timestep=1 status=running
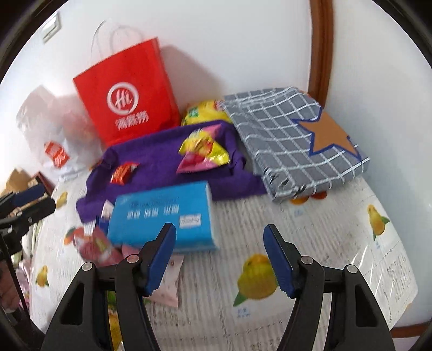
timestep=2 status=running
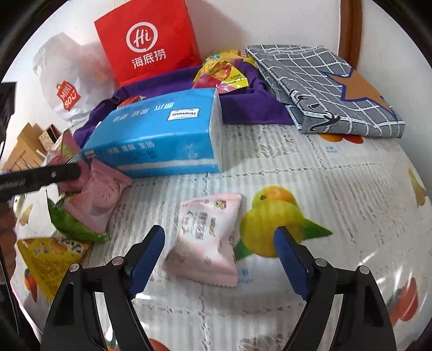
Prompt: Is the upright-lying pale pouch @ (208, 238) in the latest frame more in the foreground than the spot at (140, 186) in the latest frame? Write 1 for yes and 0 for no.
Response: 1

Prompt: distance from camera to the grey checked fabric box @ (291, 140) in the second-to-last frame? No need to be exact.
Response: 32 cm

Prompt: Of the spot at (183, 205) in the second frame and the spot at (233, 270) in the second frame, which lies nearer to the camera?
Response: the spot at (233, 270) in the second frame

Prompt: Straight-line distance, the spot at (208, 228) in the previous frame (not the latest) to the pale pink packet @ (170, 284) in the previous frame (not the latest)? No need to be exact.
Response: 10 cm

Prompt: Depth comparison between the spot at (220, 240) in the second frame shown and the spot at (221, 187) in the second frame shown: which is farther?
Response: the spot at (221, 187) in the second frame shown

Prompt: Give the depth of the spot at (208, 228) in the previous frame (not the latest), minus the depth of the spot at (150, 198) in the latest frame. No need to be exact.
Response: 3 cm

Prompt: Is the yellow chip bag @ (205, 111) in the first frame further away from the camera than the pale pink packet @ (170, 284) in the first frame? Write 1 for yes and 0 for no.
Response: 1

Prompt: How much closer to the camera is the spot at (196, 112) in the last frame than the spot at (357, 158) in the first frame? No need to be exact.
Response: 13 cm

